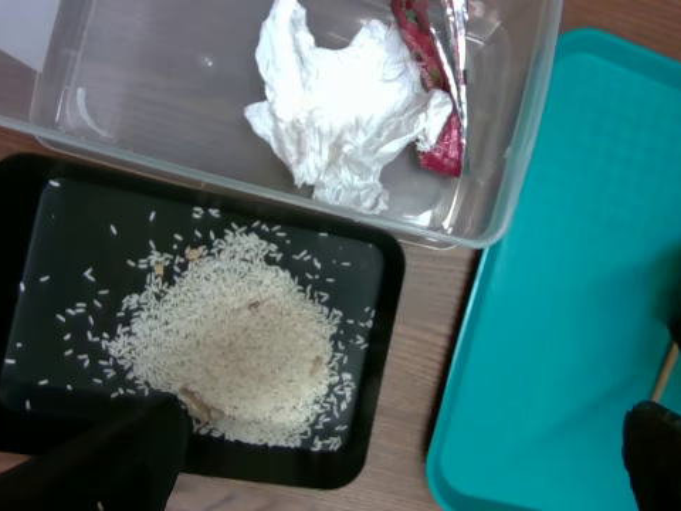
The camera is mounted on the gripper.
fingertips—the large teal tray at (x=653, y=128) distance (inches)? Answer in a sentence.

Measured from the fingertips, the large teal tray at (x=653, y=128) is 15.9 inches away.

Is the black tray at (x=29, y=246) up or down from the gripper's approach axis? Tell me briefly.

It's down in the gripper's frame.

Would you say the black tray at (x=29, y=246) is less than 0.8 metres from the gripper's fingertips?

Yes.

